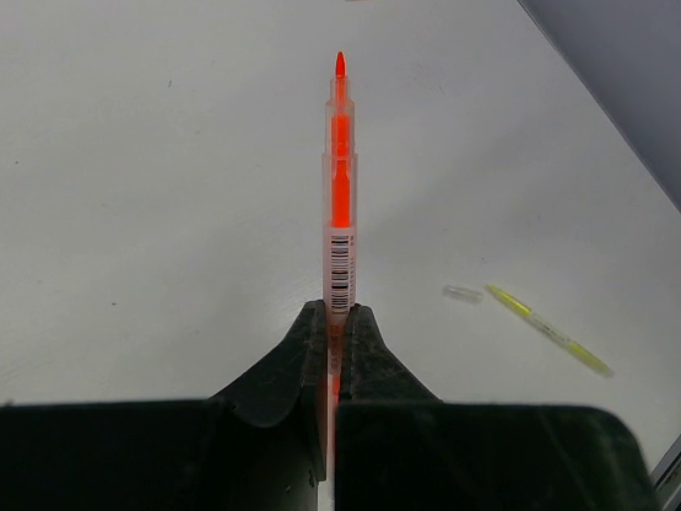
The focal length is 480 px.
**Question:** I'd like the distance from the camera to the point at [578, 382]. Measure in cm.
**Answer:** Roughly 42.3 cm from the viewpoint.

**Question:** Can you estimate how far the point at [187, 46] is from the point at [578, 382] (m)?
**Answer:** About 0.458 m apart.

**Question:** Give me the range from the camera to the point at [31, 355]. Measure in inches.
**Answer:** Maybe 11.9 in.

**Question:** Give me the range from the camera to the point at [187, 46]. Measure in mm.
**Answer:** Around 423 mm.

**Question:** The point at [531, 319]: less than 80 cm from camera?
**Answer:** Yes.

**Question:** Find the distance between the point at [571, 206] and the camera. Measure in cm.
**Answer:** Around 50.0 cm.

